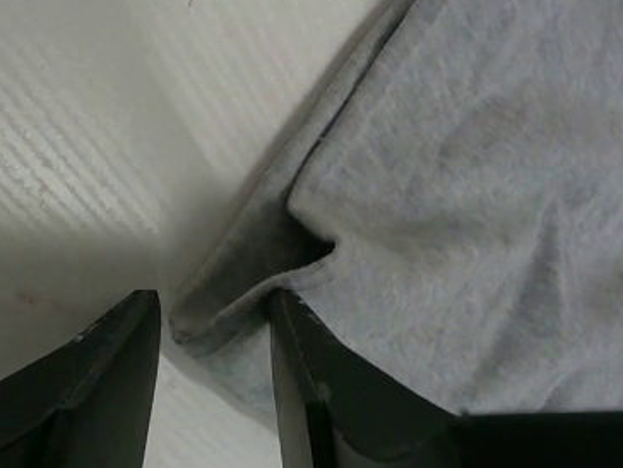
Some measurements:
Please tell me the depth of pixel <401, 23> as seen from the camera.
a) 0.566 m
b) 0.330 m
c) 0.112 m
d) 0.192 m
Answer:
d)
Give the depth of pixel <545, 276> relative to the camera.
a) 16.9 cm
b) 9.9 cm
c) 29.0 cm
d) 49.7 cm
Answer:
c)
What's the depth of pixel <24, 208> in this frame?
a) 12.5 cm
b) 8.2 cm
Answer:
a)
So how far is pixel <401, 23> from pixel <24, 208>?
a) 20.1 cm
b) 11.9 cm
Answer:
b)
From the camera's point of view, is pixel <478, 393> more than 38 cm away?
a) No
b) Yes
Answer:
a)
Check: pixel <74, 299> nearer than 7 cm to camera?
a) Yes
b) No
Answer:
b)
